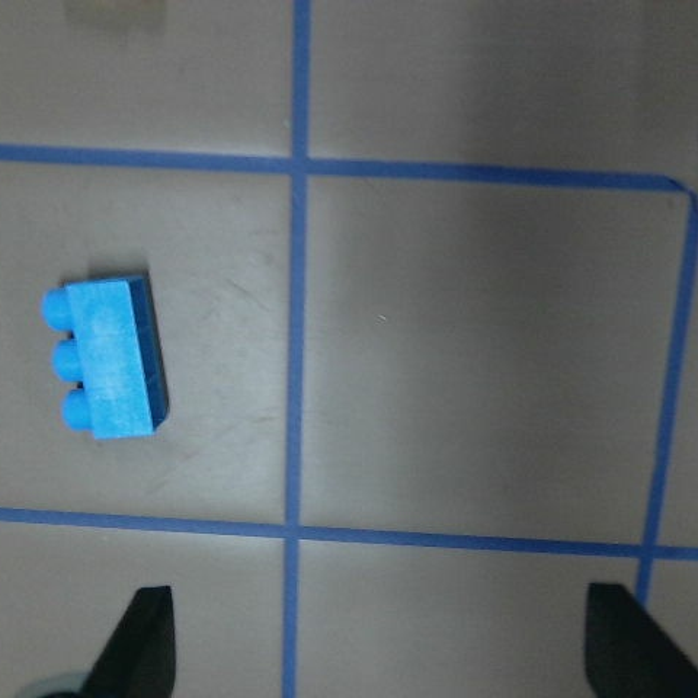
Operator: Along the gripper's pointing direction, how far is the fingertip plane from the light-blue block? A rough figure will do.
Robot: about 25 centimeters
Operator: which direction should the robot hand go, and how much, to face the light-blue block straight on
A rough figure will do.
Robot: left 15 centimeters, up 3 centimeters
